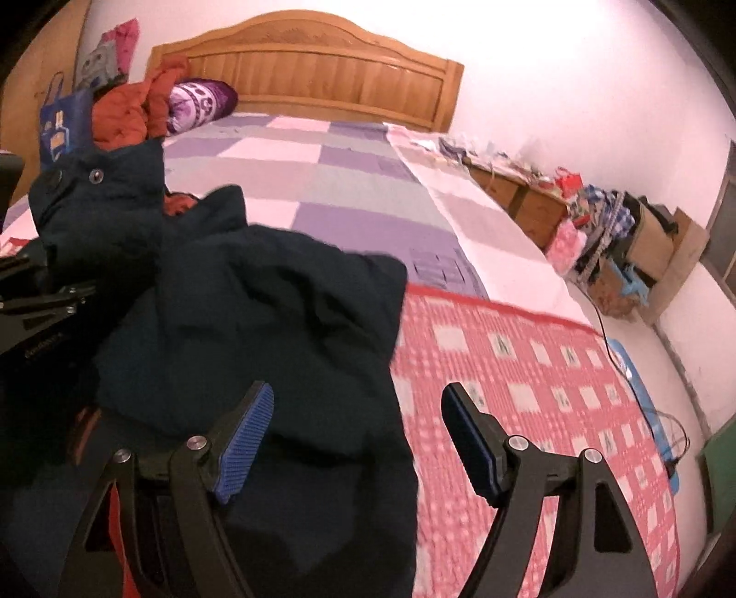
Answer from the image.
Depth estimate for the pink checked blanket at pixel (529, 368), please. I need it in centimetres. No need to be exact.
32 centimeters
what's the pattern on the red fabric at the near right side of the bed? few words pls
pale squares in rows
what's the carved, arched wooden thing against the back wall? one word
headboard
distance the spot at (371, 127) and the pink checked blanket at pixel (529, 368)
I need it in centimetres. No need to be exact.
156 centimeters
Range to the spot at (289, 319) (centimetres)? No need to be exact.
22 centimeters
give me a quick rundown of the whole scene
A bedroom with a large bed, seen from its near end, with dark clothing spread out on the left and black gripper fingers in the foreground. Bright bedding and a pile of clothes sit toward the back left. Along the right wall there's wooden furniture with clutter on top, plus boxes, bags and a loose cable on the floor.
